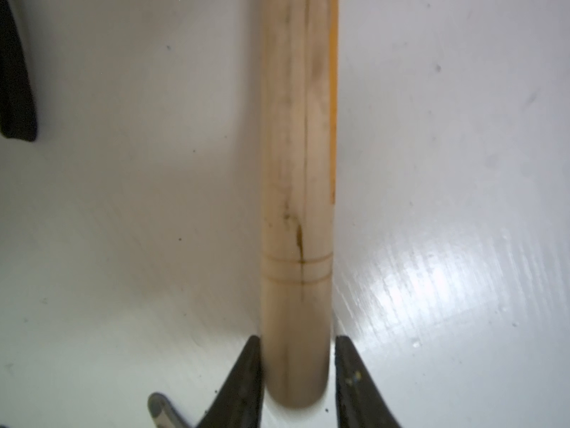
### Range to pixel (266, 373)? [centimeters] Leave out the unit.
9

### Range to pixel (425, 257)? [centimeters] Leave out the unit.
9

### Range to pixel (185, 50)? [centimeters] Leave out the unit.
8

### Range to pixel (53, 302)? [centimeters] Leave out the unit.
11

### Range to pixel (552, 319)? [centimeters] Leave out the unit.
9

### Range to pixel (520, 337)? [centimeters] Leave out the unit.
9

